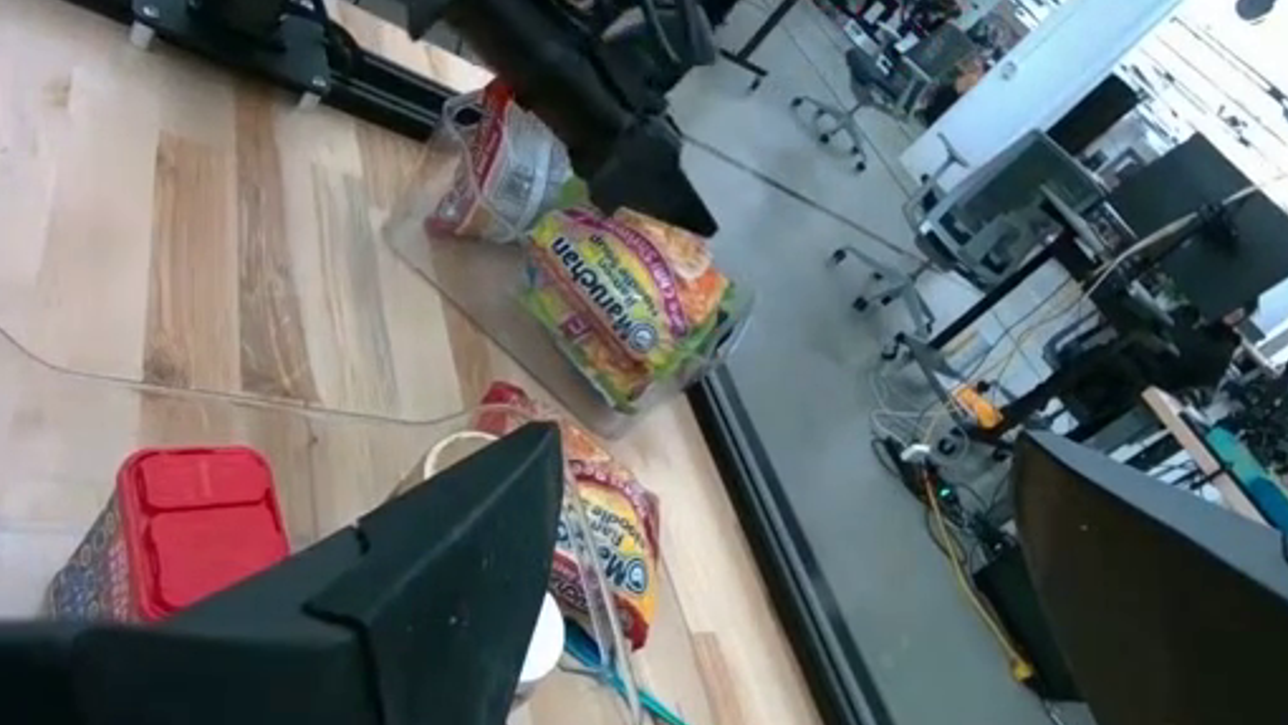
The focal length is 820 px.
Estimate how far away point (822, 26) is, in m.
5.496
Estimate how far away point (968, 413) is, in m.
3.493
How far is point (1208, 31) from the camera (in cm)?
422.0
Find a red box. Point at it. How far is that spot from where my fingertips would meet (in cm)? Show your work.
Where the fingertips would meet: at (794, 462), depth ≈ 10.9 cm
Red box: at (185, 534), depth ≈ 26.9 cm
Ahead = object depth - fingertip depth = 26.9 - 10.9 = 16.0 cm
Right of the fingertips ≈ -18.6 cm
Down from the fingertips ≈ 5.2 cm
Distance = sqrt(ahead^2 + right^2 + down^2) = sqrt(16.0^2 + (-18.6)^2 + 5.2^2) = 25.1 cm
